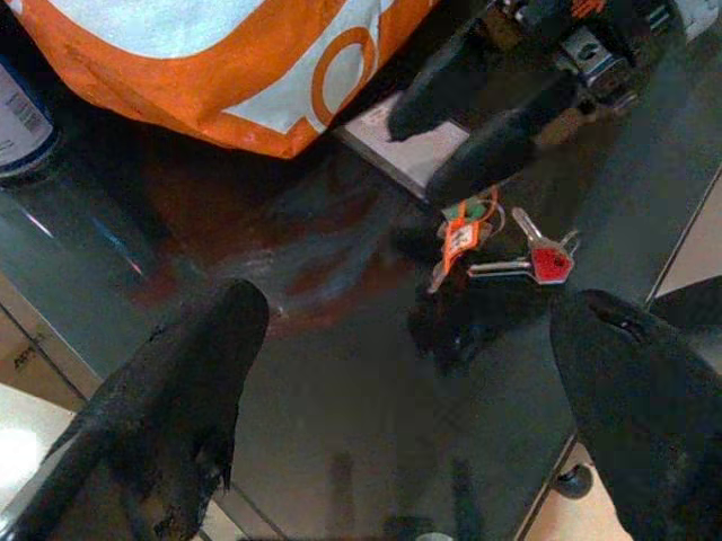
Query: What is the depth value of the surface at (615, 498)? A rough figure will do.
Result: 3 in
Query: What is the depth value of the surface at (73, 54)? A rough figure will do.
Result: 9 in
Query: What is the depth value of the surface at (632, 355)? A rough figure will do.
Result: 3 in
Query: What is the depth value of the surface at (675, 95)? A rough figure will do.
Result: 11 in
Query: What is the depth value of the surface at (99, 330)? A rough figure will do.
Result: 9 in
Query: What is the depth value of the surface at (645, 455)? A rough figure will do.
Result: 3 in
